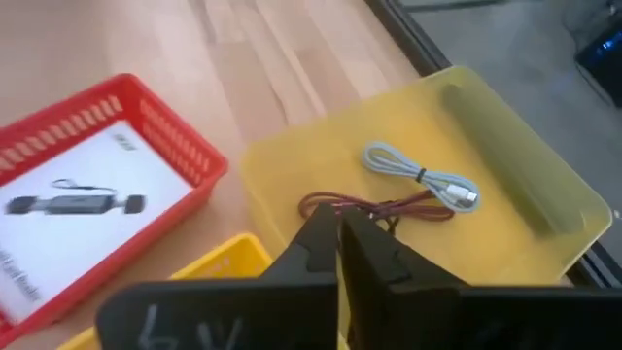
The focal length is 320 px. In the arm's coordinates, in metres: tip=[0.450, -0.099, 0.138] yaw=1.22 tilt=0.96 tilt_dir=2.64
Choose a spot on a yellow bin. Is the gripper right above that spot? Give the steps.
Yellow bin: at (240, 259)
Where the gripper would land: (284, 308)
Error right in the picture ≈ -0.034 m
Error up in the picture ≈ 0.021 m
Picture right, in the arm's axes = (cos(yaw), sin(yaw)) = (cos(1.22), sin(1.22)) = (0.344, 0.939)
Picture up, in the arm's axes = (-sin(yaw), cos(yaw)) = (-0.939, 0.344)
Move = error right · picture right + error up · picture up = -0.034 · (0.344, 0.939) + 0.021 · (-0.939, 0.344) = (-0.031, -0.025) m
Goal = tip + move = (0.450, -0.099) + (-0.031, -0.025) = (0.419, -0.124) m
Length of the move = √((-0.031)² + (-0.025)²) = 0.040 m
Lined up (within 0.02 m)? 0.040 ≥ 0.02, so no
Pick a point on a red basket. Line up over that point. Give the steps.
Red basket: at (37, 137)
Where the gripper would land: (284, 308)
Error right in the picture ≈ -0.172 m
Error up in the picture ≈ 0.087 m
Picture right, in the arm's axes = (cos(yaw), sin(yaw)) = (cos(1.22), sin(1.22)) = (0.344, 0.939)
Picture up, in the arm's axes = (-sin(yaw), cos(yaw)) = (-0.939, 0.344)
Move = error right · picture right + error up · picture up = -0.172 · (0.344, 0.939) + 0.087 · (-0.939, 0.344) = (-0.141, -0.132) m
Goal = tip + move = (0.450, -0.099) + (-0.141, -0.132) = (0.309, -0.231) m
Length of the move = √((-0.141)² + (-0.132)²) = 0.193 m
Lined up before moving (within 0.02 m)? 0.193 ≥ 0.02, so no
